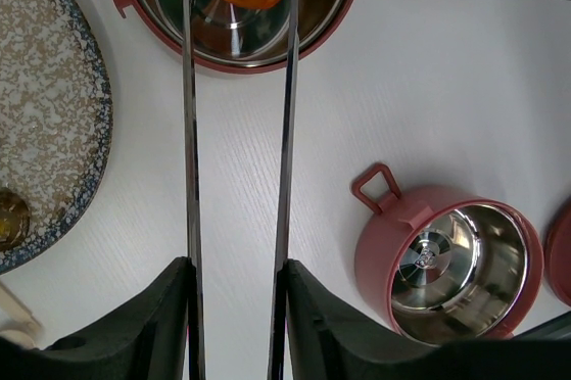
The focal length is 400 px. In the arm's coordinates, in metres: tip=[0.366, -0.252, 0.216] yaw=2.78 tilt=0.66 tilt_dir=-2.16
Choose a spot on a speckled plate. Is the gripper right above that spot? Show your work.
Speckled plate: pixel (51, 100)
Going straight down, the gripper lands at: (202, 184)
Gap right in the image ≈ -0.116 m
Gap up in the image ≈ 0.067 m
Image right, in the arm's axes = (cos(yaw), sin(yaw)) = (cos(2.78), sin(2.78)) = (-0.935, 0.354)
Image up, in the arm's axes = (-sin(yaw), cos(yaw)) = (-0.354, -0.935)
Move = gap right · image right + gap up · image up = -0.116 · (-0.935, 0.354) + 0.067 · (-0.354, -0.935) = (0.085, -0.104) m
Goal = tip + move = (0.366, -0.252) + (0.085, -0.104) = (0.451, -0.356) m
Distance to move = √(0.085² + (-0.104)²) = 0.134 m
Lined up (within 0.02 m)? 0.134 ≥ 0.02, so no
